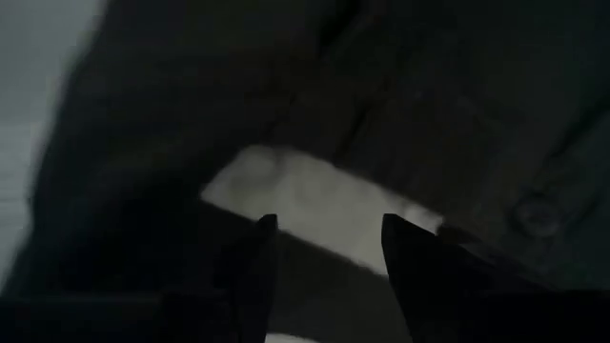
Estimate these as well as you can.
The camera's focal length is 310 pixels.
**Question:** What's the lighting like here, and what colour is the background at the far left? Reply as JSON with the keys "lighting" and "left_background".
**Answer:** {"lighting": "very dim", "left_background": "pale grey"}

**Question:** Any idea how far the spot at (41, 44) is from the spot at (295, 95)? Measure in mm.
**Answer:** 107

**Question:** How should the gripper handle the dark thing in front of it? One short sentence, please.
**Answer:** Pinch a fold of it gently and lift slowly, as it looks like soft fabric that could snag.

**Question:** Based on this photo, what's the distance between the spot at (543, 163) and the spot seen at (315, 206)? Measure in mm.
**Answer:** 119

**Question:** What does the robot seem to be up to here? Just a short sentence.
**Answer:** It seems to be reaching towards a dark piece of fabric, perhaps to pick it up, though the photo is too dark to be sure.

